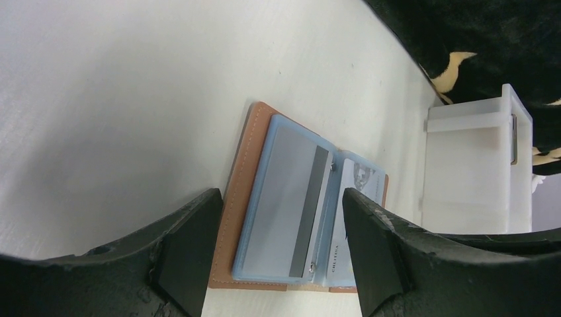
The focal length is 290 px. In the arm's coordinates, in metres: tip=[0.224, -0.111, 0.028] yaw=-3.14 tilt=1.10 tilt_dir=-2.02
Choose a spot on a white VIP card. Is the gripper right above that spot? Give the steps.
White VIP card: at (363, 178)
Where the gripper would land: (262, 193)
Gap right in the image ≈ 0.094 m
Gap up in the image ≈ 0.007 m
Image right, in the arm's axes = (cos(yaw), sin(yaw)) = (cos(-3.14), sin(-3.14)) = (-1.000, -0.002)
Image up, in the arm's axes = (-sin(yaw), cos(yaw)) = (0.002, -1.000)
Move = gap right * image right + gap up * image up = 0.094 * (-1.000, -0.002) + 0.007 * (0.002, -1.000) = (-0.094, -0.007) m
Target = tip + move = (0.224, -0.111) + (-0.094, -0.007) = (0.130, -0.118) m
Length of the move = sqrt((-0.094)^2 + (-0.007)^2) = 0.094 m
Lined up (within 0.02 m)? 0.094 >= 0.02, so no
